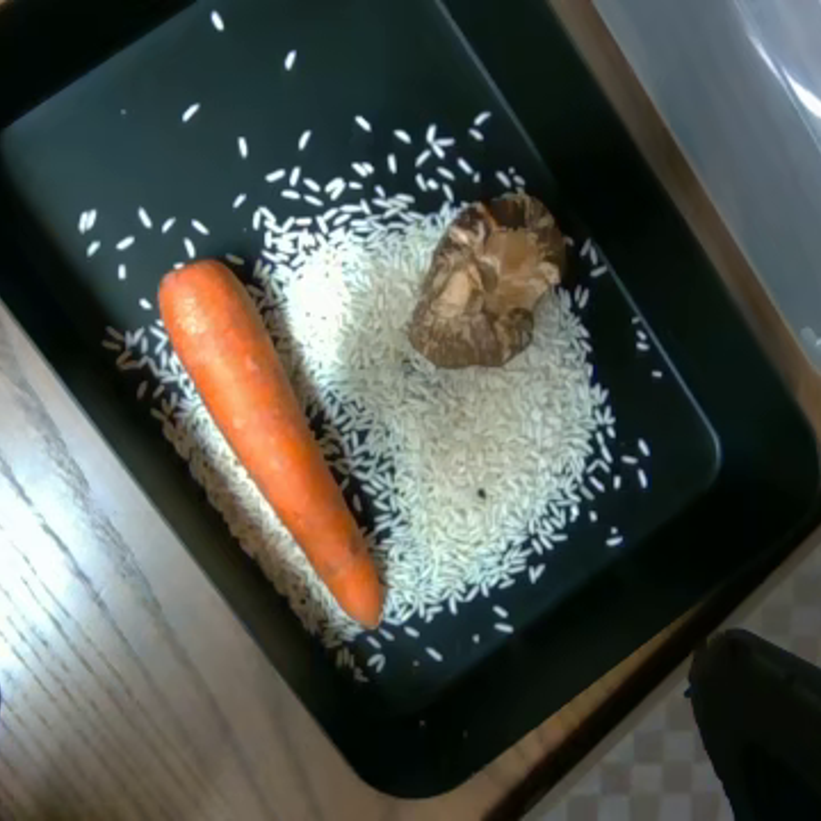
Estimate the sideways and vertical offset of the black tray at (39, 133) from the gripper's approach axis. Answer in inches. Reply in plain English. The in-plane displacement from the gripper axis to the black tray at (39, 133) amounts to 4.0 in left and 1.9 in up.
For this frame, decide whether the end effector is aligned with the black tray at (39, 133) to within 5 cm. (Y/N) N
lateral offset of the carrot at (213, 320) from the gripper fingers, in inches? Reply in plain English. The TCP must translate sideways to align with the carrot at (213, 320), by 1.6 in left.
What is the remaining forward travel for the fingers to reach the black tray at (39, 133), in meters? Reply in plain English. Along the gripper's pointing direction, the black tray at (39, 133) lies ahead of the fingertips by 0.191 m.
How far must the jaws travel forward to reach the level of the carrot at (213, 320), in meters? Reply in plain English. Depth-wise, along the approach, the carrot at (213, 320) lies in front of the fingers by 0.145 m.
